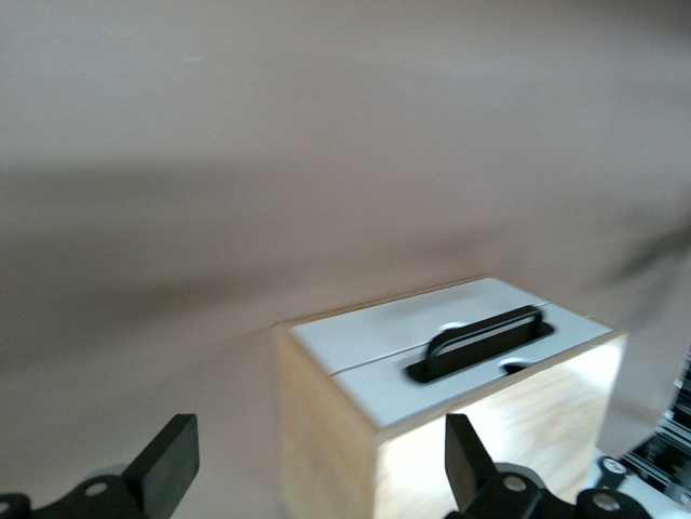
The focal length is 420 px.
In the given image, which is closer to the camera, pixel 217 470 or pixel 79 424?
pixel 79 424

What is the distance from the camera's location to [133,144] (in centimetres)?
34.4

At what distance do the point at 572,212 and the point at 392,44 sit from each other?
1.502 ft

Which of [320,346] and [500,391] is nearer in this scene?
[500,391]

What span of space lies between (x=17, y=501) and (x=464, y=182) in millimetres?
535

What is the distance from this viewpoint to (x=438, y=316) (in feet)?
1.63

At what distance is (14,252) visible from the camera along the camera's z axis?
0.32 m

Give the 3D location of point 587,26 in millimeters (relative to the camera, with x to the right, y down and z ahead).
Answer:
(337, -334, 584)

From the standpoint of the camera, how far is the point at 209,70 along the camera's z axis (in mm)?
356

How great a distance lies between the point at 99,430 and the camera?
1.319ft

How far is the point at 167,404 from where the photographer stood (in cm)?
43.1

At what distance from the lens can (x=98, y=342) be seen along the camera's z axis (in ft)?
1.24

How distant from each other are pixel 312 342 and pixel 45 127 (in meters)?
0.30

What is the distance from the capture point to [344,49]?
1.349 ft

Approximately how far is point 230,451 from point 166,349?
162mm

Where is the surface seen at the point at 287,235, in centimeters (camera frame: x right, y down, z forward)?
(-6.5, -3.1, 44.4)

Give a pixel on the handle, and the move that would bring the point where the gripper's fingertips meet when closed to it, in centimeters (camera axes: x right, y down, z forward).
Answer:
(481, 342), offset (13.9, 1.4, 24.3)

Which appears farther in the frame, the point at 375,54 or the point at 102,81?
the point at 375,54
